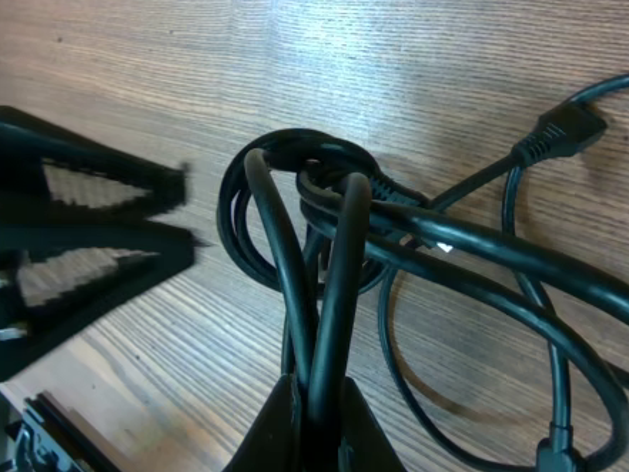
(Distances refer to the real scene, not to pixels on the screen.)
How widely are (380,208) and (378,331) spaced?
168mm

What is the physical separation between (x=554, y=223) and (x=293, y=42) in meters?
0.183

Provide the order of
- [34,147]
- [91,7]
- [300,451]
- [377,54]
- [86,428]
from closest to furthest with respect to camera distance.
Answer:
[300,451]
[34,147]
[377,54]
[91,7]
[86,428]

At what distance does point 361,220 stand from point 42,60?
0.492 meters

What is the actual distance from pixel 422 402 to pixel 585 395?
0.083 metres

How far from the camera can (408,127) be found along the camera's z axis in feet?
0.811

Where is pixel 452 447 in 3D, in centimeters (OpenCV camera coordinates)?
(7.4, 11.3, 24.7)

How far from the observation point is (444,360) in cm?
25.1

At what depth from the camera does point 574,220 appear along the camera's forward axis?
207 mm

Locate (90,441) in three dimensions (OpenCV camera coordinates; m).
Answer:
(-0.235, 0.215, 0.487)

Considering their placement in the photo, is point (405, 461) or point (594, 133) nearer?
point (594, 133)

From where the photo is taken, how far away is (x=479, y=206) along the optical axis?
0.231 m

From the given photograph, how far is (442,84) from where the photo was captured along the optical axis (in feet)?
0.770

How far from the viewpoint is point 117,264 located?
0.159m

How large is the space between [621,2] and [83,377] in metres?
0.528

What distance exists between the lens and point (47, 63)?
1.490 ft

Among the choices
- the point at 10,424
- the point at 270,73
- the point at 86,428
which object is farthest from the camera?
the point at 10,424

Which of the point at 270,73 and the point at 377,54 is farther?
the point at 270,73

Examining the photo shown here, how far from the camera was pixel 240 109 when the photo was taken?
0.315 meters

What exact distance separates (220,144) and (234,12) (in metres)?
0.089

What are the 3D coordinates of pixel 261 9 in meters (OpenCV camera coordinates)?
(-0.034, -0.146, 0.295)

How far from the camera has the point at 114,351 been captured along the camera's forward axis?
1.439 feet
